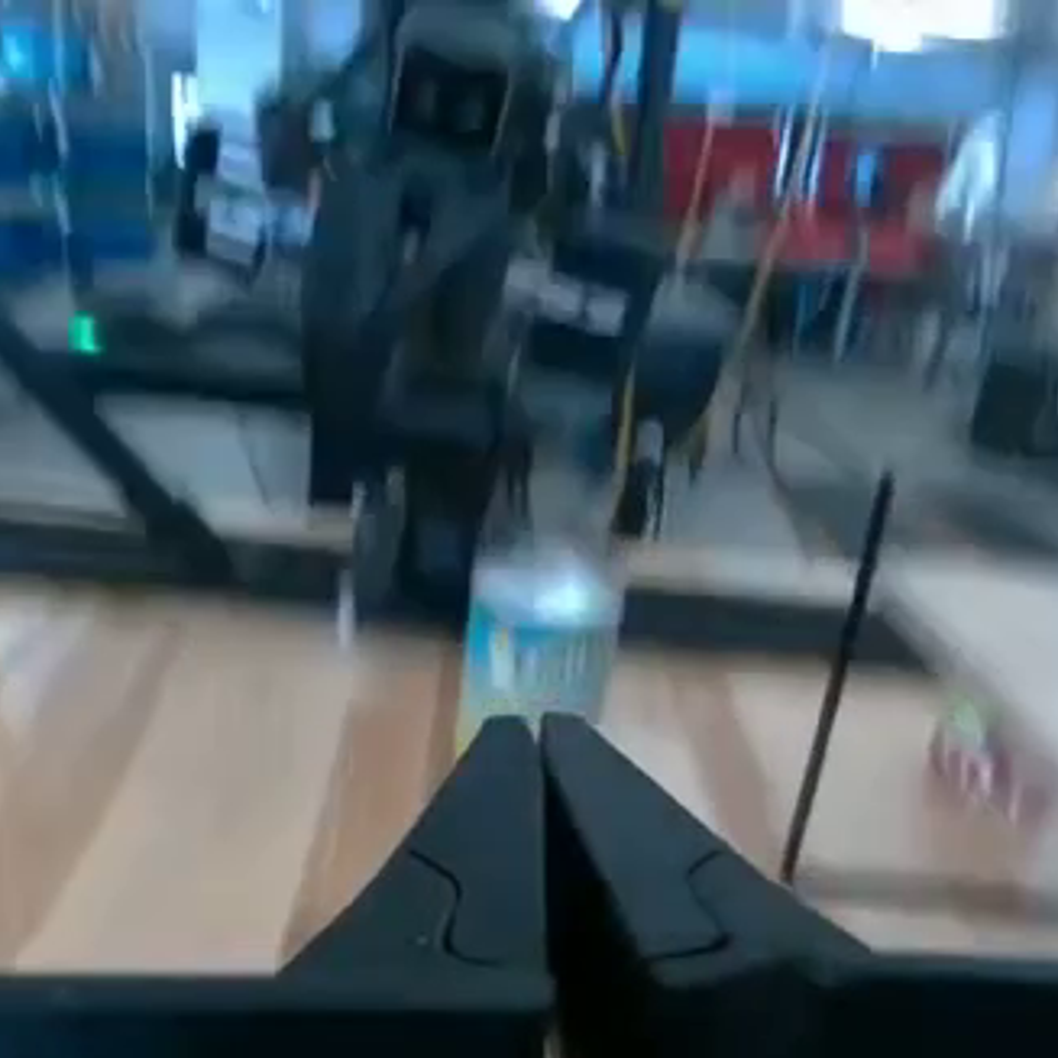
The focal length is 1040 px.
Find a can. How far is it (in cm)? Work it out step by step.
Pixel: (545, 587)
Edge pixels: (467, 643), (612, 656)
Apparent span = √((612 − 467)² + (656 − 643)²) = 146 px
True span ≈ 6.2 cm
Distance = focal length × true span / apparent span = 1040 × 6.2 / 146 = 44.2 cm
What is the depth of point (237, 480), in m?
1.01
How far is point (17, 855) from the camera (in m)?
0.41
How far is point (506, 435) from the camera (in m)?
0.60
